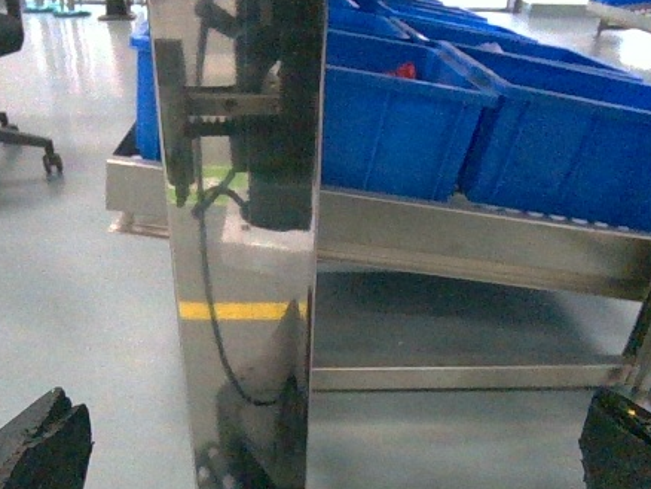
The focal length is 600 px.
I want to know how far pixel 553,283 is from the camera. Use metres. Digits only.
0.904

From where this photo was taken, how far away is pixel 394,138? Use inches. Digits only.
32.5

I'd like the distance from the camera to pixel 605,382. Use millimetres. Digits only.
949

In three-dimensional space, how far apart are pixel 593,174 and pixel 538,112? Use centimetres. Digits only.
13.9

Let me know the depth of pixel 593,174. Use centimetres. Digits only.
89.2

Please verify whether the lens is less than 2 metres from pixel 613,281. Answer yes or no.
yes

